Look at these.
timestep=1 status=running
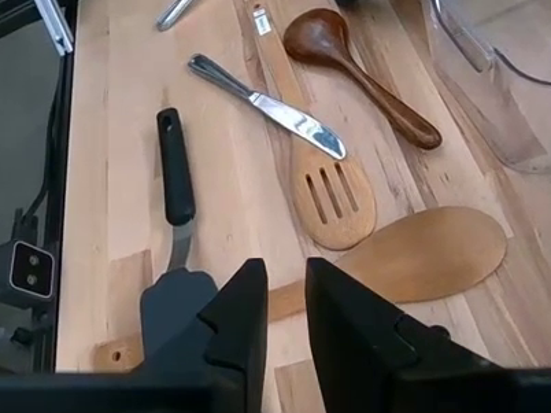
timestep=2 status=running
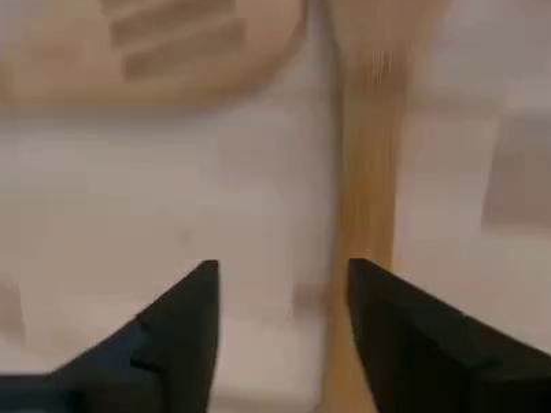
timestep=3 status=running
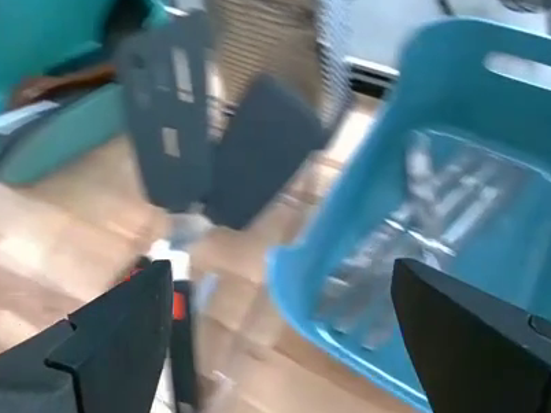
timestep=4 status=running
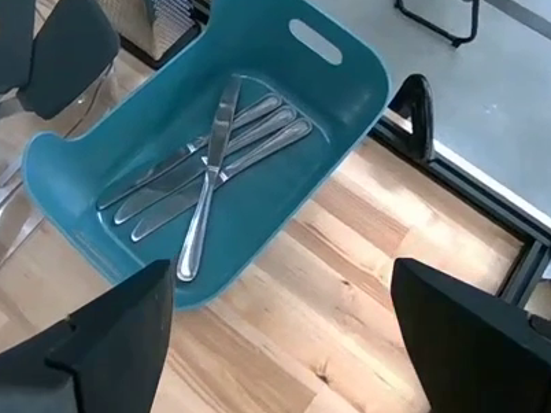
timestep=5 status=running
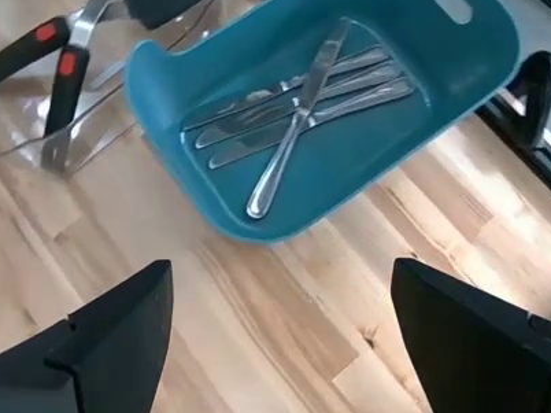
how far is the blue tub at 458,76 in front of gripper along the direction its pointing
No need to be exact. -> Looks like 32 centimetres.
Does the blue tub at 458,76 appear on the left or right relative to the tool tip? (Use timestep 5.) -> Right, I think.
